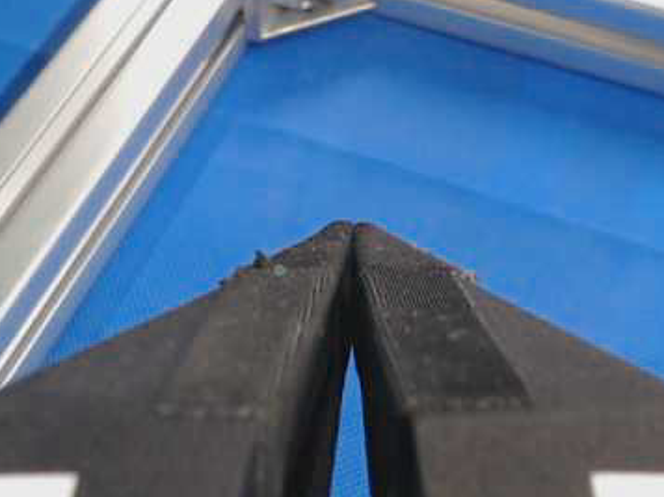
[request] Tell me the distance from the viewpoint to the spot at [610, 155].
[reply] That's 29.9cm.
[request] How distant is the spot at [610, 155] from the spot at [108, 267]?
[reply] roughly 12.8cm
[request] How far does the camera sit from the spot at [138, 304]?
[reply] Roughly 26.5cm.
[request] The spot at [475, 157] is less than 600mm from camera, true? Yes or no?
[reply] Yes
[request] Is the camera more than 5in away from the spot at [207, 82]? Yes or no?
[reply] Yes
